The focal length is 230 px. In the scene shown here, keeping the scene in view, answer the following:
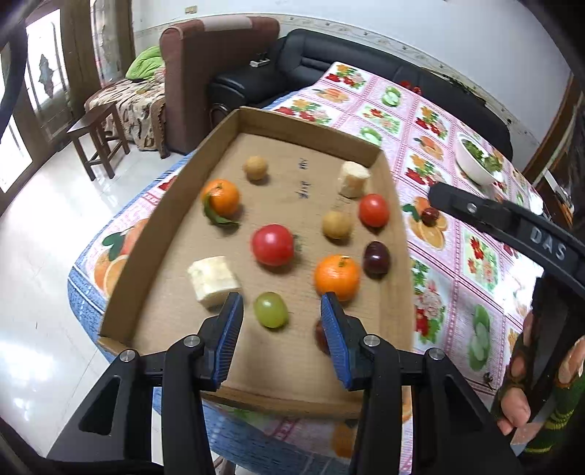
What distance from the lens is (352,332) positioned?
3.26 inches

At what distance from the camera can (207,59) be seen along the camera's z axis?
0.927m

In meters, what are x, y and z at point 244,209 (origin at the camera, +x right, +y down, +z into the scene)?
(-0.035, -0.029, 0.212)

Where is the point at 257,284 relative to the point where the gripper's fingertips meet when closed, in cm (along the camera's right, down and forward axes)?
(-1.8, 0.0, 4.2)

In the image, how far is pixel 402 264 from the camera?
0.576 ft

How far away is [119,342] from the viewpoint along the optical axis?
0.116 m

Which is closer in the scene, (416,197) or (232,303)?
(232,303)

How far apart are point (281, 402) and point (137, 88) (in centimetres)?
220.9

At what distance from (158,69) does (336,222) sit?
227.9cm

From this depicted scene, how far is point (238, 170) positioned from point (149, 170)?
4.746 feet

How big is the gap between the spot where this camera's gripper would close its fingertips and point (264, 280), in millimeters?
47

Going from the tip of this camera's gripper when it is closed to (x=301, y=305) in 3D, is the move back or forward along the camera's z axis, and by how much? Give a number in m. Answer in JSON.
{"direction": "forward", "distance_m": 0.039}

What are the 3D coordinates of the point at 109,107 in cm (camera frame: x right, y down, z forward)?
(-119.6, -92.1, 101.6)

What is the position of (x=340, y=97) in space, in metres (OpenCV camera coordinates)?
(0.133, -0.324, 0.425)

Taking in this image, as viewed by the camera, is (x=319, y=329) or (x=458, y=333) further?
(x=458, y=333)

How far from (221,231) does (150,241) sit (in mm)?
64

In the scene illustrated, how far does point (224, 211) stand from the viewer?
186mm

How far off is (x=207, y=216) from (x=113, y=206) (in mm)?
1404

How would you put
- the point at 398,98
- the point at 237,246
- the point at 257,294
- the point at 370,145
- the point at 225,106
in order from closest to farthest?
the point at 257,294, the point at 237,246, the point at 370,145, the point at 398,98, the point at 225,106

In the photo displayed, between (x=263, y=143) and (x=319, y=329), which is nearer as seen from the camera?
(x=319, y=329)

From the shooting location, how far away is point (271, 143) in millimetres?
281

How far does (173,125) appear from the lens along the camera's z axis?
120.3 cm

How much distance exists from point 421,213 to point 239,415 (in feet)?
0.973

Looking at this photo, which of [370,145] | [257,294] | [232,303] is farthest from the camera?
[370,145]

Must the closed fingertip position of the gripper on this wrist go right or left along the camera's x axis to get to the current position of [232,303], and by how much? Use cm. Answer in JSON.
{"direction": "left", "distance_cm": 2.4}

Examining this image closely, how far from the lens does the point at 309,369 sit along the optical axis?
0.143 m

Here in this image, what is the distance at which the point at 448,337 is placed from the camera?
171mm
